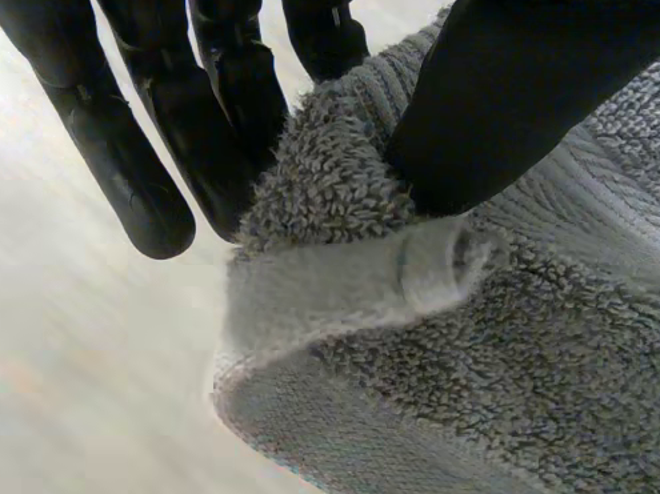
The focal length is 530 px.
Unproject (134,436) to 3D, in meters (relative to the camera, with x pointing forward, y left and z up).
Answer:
(0.496, 0.191, -0.184)

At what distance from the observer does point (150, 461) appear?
496mm

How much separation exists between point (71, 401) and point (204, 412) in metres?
0.128

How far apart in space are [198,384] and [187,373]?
0.050ft

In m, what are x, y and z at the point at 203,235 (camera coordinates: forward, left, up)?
(0.538, 0.132, 0.012)

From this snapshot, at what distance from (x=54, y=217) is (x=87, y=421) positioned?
20.4 centimetres

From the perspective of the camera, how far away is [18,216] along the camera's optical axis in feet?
1.642

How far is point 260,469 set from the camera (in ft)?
1.699

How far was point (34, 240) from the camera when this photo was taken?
501mm

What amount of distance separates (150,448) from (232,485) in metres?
0.089

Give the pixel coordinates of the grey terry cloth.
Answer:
(499, 365)

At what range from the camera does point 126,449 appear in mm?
493

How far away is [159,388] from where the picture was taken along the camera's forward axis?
507mm

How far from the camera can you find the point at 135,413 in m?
0.499

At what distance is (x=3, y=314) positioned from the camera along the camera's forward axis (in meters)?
0.485
